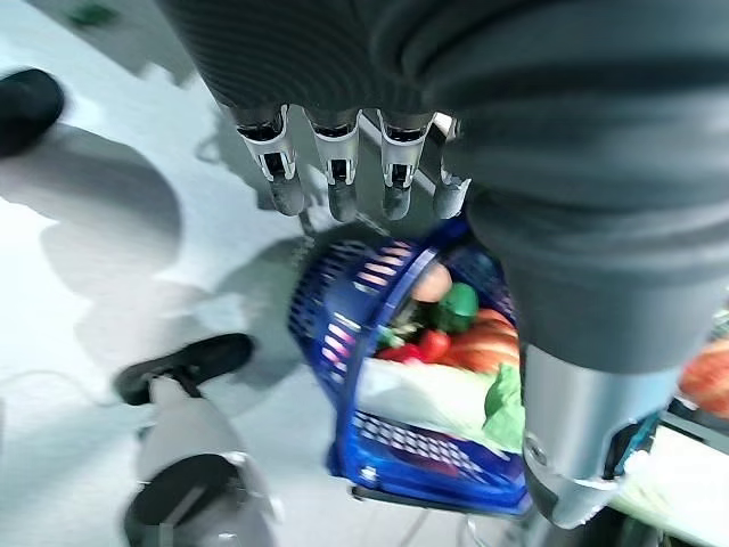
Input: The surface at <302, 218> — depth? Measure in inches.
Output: Its depth is about 26 in.
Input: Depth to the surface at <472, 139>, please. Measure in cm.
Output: About 6 cm.
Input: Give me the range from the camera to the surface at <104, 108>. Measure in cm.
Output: Looks like 48 cm.
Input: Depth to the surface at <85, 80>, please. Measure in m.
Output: I'd say 0.46 m.
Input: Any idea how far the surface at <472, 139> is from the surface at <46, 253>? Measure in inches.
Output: It comes to 25 in.
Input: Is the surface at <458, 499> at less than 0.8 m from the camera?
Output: Yes.
